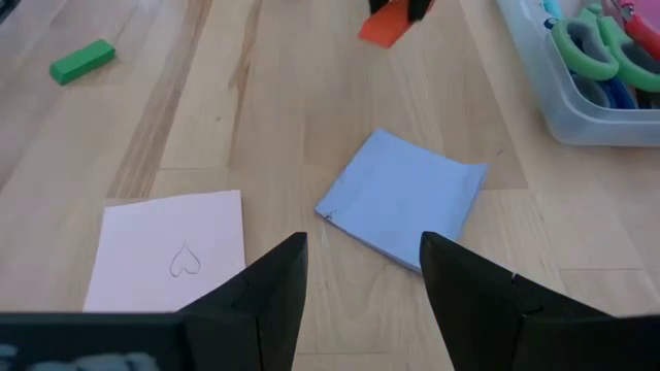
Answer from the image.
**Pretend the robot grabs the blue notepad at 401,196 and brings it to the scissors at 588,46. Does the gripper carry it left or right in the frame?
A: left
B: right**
B

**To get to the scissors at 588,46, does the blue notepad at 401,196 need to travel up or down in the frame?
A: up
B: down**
A

